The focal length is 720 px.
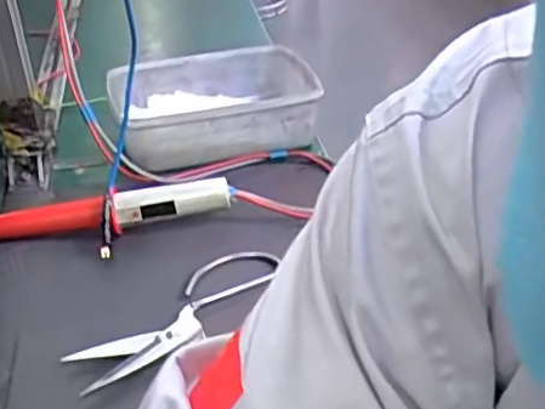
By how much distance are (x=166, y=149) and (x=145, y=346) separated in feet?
0.889

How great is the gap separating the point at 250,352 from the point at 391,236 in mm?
62

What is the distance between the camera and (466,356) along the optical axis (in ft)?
0.695

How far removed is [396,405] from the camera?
0.702ft

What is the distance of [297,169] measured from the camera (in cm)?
75.3

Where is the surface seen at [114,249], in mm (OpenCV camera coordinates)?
(-142, 40, 636)

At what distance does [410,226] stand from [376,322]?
3.0 centimetres

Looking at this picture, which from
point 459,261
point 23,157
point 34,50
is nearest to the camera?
point 459,261

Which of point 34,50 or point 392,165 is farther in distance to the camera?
point 34,50

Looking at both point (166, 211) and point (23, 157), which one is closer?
point (166, 211)

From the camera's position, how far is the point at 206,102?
84.1cm

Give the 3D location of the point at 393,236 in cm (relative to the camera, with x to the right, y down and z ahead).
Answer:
(3.5, 0.9, 21.2)

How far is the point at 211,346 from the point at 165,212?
1.229 ft

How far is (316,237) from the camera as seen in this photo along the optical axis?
23.2 centimetres

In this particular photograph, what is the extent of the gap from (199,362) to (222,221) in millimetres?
379

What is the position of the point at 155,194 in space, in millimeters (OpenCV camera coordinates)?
(-105, -9, 643)

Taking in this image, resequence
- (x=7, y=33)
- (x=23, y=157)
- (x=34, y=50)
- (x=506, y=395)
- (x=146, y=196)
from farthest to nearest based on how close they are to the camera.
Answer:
(x=34, y=50)
(x=7, y=33)
(x=23, y=157)
(x=146, y=196)
(x=506, y=395)

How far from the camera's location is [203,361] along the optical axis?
0.282 meters

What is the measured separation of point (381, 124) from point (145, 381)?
1.148ft

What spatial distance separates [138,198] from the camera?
2.102 ft

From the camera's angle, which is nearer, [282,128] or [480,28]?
[480,28]

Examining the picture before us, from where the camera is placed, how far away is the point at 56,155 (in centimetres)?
78.3

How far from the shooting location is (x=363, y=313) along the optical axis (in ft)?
0.697
